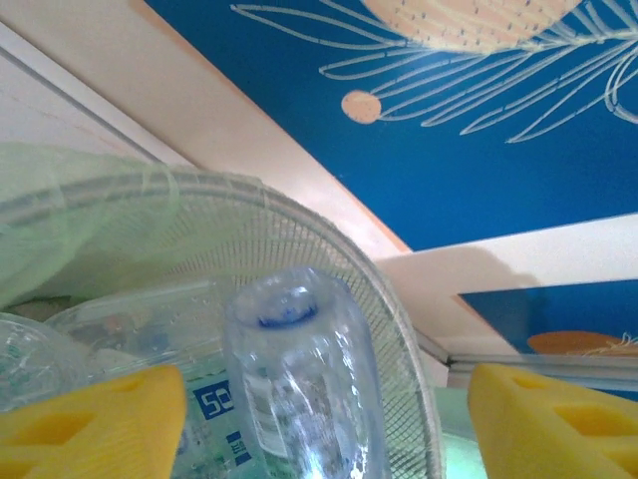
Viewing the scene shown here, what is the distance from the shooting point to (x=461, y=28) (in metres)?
0.26

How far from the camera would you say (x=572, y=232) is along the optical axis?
40.5 centimetres

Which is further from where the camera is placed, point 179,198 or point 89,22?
point 89,22

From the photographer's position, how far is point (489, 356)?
765 millimetres

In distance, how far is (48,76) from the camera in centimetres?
37.2

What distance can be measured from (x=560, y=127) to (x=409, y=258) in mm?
272

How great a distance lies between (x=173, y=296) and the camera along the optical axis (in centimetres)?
22.4

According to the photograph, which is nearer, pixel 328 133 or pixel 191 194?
pixel 191 194

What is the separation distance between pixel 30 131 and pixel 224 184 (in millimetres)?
312

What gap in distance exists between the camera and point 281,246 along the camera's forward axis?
0.19 m

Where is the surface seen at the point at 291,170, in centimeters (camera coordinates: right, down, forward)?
(-3.2, -7.8, 44.8)

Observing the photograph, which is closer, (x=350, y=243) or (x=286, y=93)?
(x=350, y=243)

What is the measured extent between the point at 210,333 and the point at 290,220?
9.0 cm

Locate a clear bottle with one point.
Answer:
(300, 383)

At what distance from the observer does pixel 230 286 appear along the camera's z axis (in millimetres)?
239

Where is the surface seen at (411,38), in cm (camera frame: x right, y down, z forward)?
(6.6, -14.4, 27.9)

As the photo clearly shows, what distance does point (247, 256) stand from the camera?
0.673 feet

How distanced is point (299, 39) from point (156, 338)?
0.791ft
